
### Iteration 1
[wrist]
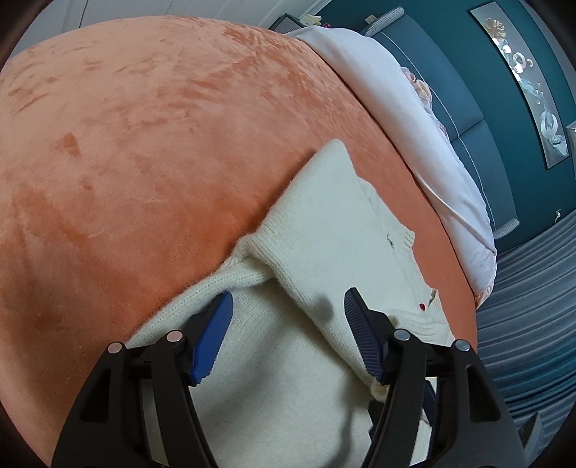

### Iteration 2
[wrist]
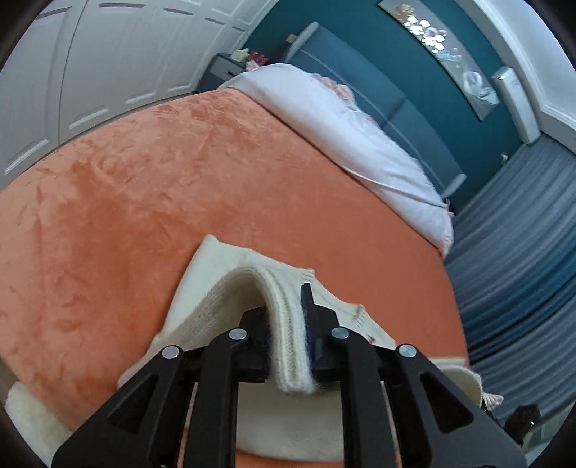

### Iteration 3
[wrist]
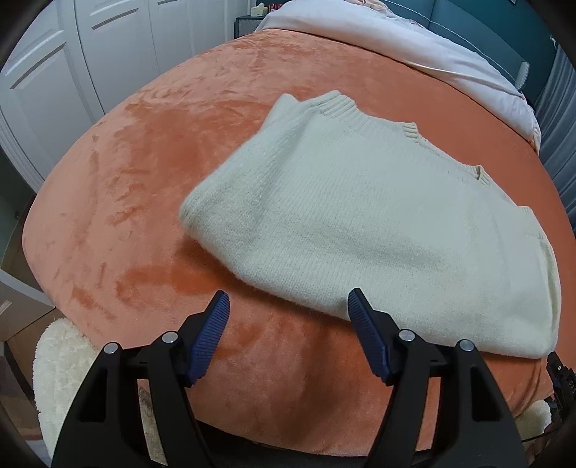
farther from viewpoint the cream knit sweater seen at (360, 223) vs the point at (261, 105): The point at (261, 105)
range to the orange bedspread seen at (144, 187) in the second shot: 0.299 m
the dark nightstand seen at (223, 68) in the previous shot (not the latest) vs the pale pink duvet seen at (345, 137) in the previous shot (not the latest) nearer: The pale pink duvet
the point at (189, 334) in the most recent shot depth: 0.076 m
